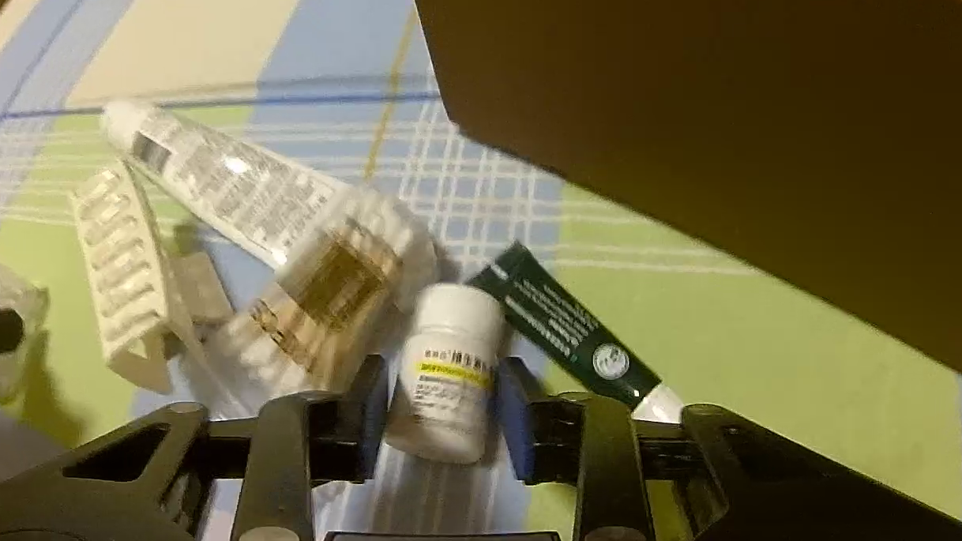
From the camera's view, is the claim 'the white toothpaste tube at column 222, row 185 is not left of the dark green tube at column 565, row 325' mistaken?
Yes
In a left-right flipped copy of this picture, which side would the small white pill bottle at column 449, row 369 be on relative to the white toothpaste tube at column 222, row 185, right or left?
Left
If the photo is revealed on screen with an upward wipe, which of the dark green tube at column 565, row 325 or the white toothpaste tube at column 222, row 185 shows up first?
The dark green tube
If the white toothpaste tube at column 222, row 185 and the small white pill bottle at column 449, row 369 were towed in a line straight toward the camera, would the white toothpaste tube at column 222, row 185 be in front?
No
Which vertical edge of the frame is not the closest one to the brown cardboard box at column 743, row 61, right or left?
Left
Is the brown cardboard box at column 743, row 61 closer to the image's right edge than to its left edge?
Yes
